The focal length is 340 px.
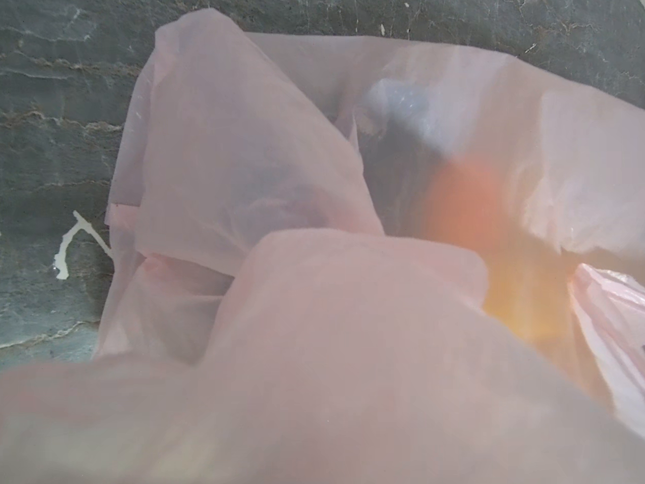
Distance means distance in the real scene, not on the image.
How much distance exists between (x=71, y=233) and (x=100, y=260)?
1.4cm

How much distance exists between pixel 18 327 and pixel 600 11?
1.691ft

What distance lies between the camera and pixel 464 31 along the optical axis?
245 mm

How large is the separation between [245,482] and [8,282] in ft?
0.384

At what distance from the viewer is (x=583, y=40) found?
341 mm

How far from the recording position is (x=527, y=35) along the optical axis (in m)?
0.289

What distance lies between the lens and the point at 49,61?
4.66 inches

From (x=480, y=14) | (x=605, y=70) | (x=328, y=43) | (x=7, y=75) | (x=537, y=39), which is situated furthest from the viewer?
(x=605, y=70)

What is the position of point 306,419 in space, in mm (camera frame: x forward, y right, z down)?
(74, -4, 35)

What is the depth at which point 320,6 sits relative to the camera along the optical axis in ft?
0.589

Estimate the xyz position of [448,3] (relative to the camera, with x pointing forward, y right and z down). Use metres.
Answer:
(0.234, 0.084, -0.150)

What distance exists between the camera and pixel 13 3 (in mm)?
111

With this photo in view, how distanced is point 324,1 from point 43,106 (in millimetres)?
143

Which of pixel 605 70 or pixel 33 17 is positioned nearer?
pixel 33 17

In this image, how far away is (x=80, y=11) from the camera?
12.2 centimetres

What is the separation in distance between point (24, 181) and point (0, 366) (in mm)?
65

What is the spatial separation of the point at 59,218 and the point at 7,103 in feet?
0.136

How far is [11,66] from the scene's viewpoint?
11.3cm

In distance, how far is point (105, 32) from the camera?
12.7 cm

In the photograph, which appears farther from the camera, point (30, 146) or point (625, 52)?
point (625, 52)

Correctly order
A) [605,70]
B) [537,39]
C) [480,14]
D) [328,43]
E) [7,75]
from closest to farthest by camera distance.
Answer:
[7,75], [328,43], [480,14], [537,39], [605,70]

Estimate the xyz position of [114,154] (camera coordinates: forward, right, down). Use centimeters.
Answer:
(13.3, -8.6, -3.4)

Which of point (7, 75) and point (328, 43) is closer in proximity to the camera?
point (7, 75)
